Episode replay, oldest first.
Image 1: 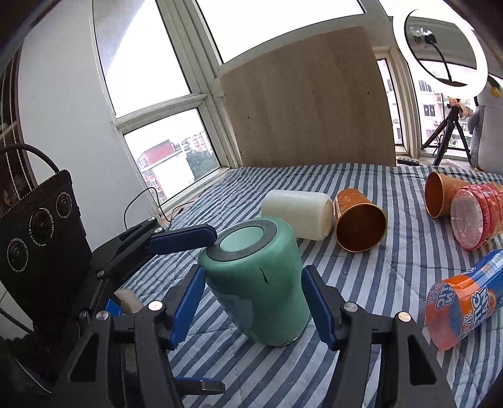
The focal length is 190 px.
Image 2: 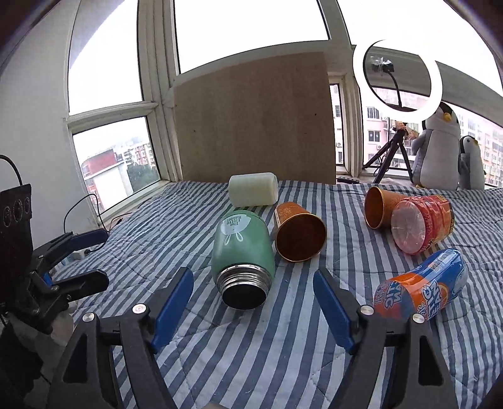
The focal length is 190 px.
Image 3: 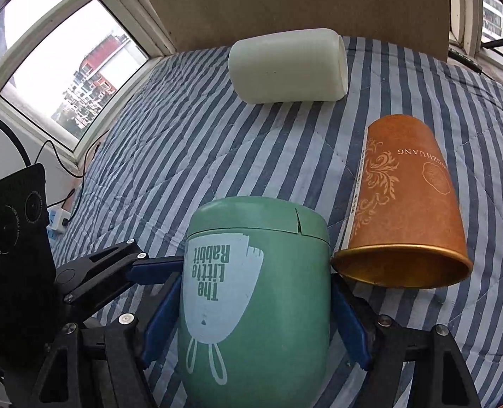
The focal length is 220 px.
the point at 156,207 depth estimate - 0.21 m.
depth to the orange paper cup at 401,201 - 0.07 m.
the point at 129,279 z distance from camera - 0.12 m.
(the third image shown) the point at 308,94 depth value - 0.18 m.
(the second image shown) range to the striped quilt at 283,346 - 0.16 m.
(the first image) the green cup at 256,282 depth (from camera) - 0.11 m.
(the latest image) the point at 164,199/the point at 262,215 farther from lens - The point at 164,199.
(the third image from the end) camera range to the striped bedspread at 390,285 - 0.17 m.
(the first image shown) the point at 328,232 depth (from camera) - 0.27 m.
